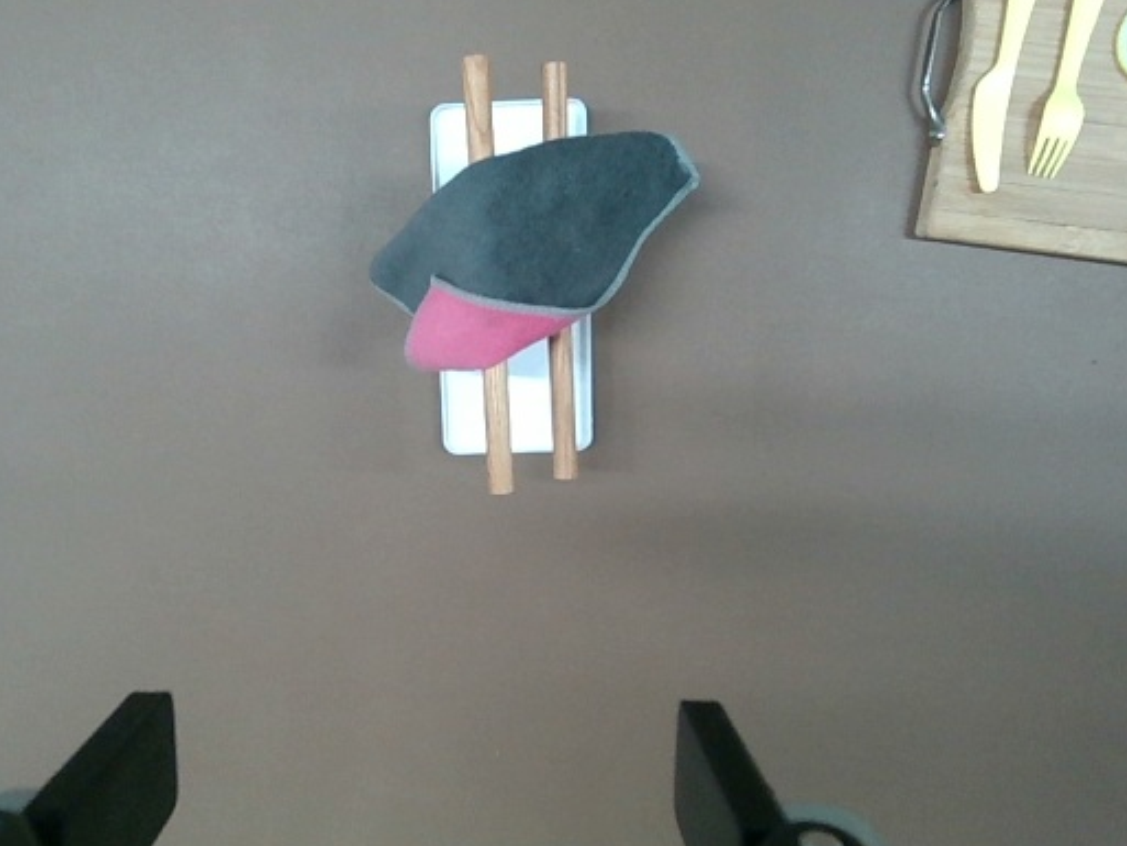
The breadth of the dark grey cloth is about 3.4 in.
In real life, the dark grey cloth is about 6.4 in long.
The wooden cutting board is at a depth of 22.3 in.
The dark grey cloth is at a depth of 18.6 in.
